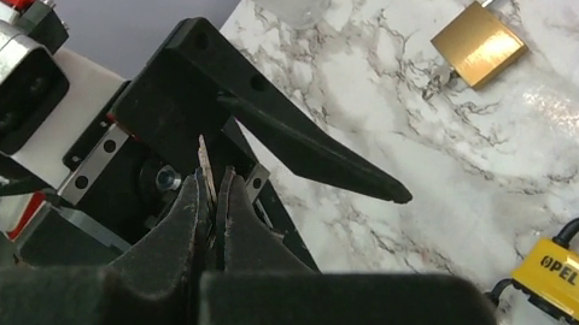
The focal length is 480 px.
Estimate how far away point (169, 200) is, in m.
0.227
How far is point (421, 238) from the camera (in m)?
0.387
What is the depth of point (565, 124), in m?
0.334
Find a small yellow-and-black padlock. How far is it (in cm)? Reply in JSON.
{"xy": [571, 287], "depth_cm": 27.8}
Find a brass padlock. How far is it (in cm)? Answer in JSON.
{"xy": [474, 43], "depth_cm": 39.0}
